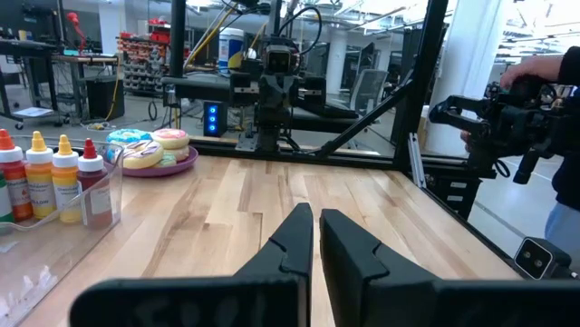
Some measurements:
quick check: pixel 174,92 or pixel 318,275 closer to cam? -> pixel 318,275
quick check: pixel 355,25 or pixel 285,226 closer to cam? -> pixel 285,226
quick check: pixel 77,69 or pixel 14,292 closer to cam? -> pixel 14,292
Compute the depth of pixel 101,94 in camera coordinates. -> roughly 3570 mm
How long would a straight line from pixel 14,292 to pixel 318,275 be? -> roughly 303 mm
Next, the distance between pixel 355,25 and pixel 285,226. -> roughly 4945 mm
